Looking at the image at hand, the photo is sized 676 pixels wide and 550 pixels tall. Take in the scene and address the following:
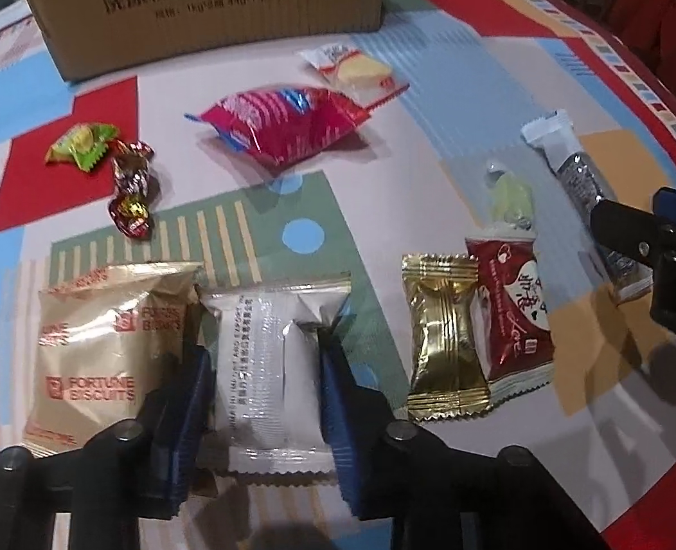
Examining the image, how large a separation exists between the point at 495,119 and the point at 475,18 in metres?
0.148

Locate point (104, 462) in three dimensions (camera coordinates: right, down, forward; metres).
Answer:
(-0.044, 0.038, 0.061)

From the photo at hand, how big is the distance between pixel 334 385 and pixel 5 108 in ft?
1.035

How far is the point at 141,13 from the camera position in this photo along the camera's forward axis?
0.184m

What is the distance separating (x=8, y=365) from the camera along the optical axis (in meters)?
0.119

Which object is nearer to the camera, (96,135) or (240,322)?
(240,322)

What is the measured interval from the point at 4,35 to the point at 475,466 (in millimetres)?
605

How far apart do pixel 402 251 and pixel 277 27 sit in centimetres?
17.7

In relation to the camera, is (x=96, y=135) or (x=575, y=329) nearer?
(x=575, y=329)

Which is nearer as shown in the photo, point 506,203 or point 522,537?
point 522,537

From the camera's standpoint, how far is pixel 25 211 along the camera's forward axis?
15.7cm

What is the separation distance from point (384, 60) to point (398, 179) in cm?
10.6

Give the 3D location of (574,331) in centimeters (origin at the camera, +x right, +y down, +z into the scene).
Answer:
(10.0, 2.4, 14.3)

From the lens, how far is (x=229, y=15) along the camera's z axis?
20.5 centimetres

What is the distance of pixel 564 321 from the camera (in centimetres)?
14.5

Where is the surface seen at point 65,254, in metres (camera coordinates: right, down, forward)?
(-0.122, -0.008, 0.147)

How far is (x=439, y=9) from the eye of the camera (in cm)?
27.7

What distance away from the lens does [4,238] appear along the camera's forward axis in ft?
0.487

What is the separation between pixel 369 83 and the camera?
0.662ft

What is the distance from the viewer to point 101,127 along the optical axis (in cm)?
17.2

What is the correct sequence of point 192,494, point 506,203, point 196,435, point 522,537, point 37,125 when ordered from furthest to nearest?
point 37,125, point 506,203, point 192,494, point 196,435, point 522,537

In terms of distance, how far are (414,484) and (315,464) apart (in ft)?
0.136

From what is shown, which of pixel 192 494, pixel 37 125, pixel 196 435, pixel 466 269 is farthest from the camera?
pixel 37 125
